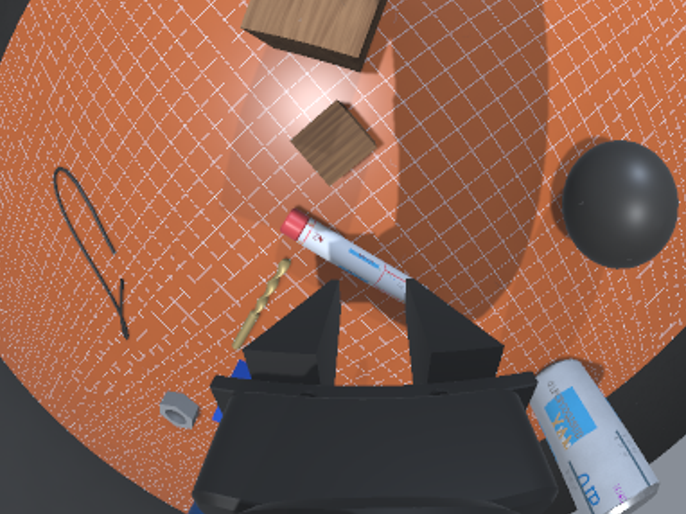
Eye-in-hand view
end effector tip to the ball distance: 11.7 cm
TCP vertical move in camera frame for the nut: Down
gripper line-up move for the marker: Left 1.3 cm; up 0.9 cm
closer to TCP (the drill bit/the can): The drill bit
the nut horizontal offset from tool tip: Left 16.0 cm
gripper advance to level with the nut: 2.4 cm
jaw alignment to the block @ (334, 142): Left 1.6 cm; up 6.5 cm
